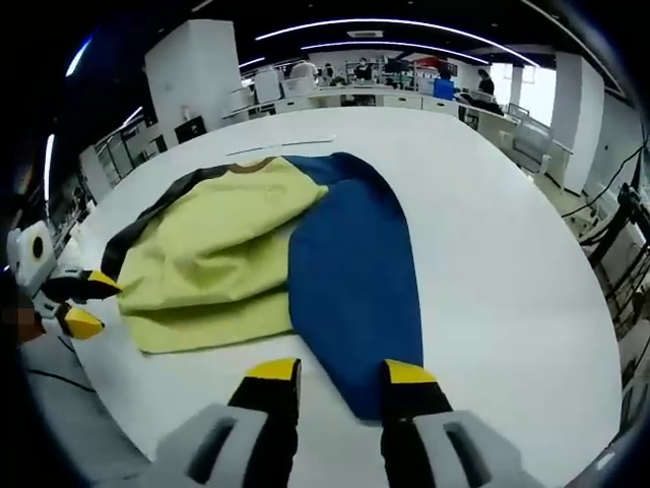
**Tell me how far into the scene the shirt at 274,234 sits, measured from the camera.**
8.0 inches

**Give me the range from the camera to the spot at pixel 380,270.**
6.4 inches

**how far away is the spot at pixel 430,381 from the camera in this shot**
3.0 inches

